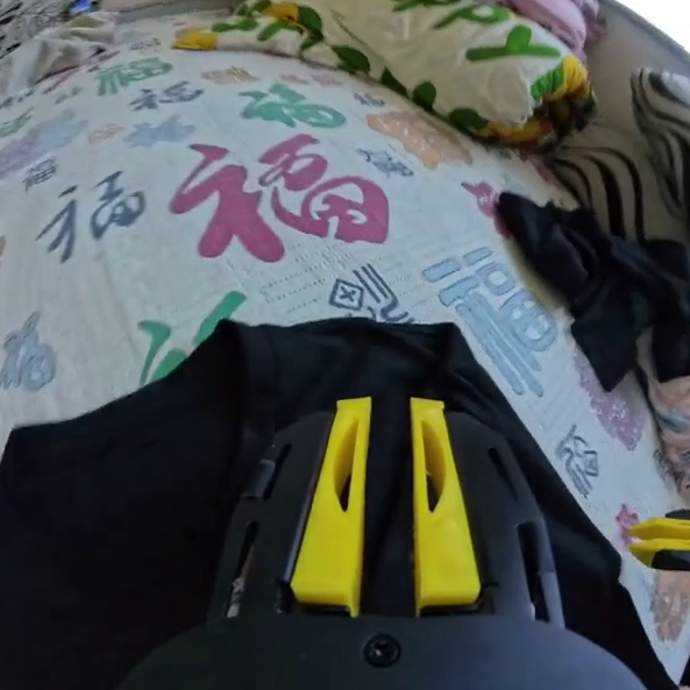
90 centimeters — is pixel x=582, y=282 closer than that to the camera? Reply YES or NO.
YES
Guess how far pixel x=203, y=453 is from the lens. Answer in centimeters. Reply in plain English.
The camera sees pixel x=203, y=453 at a depth of 20.9 centimeters.
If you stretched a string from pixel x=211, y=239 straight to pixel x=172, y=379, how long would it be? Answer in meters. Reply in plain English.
Between pixel x=211, y=239 and pixel x=172, y=379, the distance is 0.154 meters.
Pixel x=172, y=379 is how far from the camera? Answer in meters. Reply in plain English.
The z-distance from the camera to pixel x=172, y=379 is 0.232 meters.
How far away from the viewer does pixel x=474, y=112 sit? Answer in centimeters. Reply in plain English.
The z-distance from the camera to pixel x=474, y=112 is 59.8 centimeters.
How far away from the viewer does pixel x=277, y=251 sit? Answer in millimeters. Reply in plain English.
The camera is separated from pixel x=277, y=251 by 322 millimeters.
